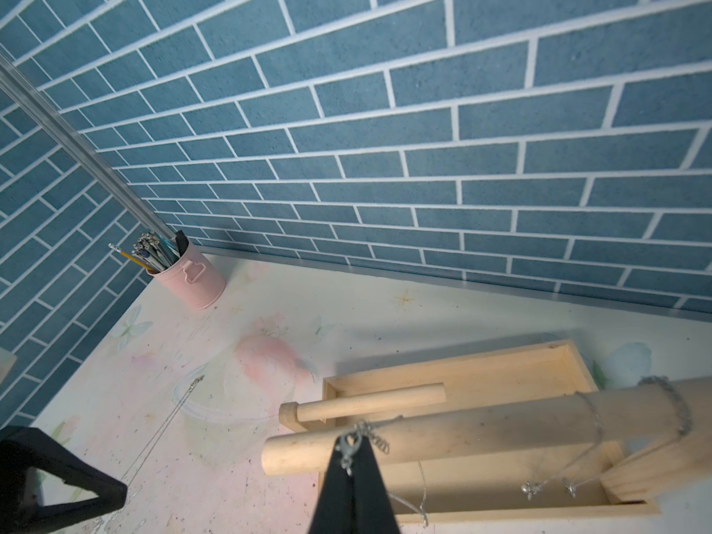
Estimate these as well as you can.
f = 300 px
**How far is the stand at (491, 430) from where the picture was taken? Use cm.**
About 13.5 cm.

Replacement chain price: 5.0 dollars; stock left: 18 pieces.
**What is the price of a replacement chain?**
5.0 dollars

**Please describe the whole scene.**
A pale table with soft painted patterns stands against walls covered in blue brick pattern with white lines. A wooden jewellery stand with a tray base and round bars holds some silver chains, and a pink cup full of pencils and other thin items sits in the corner. Black gripper parts show at the bottom and left edges.

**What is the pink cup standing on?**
The pink cup is standing on the pale tabletop with faint painted patterns.

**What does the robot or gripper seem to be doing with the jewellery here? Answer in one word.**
Hanging

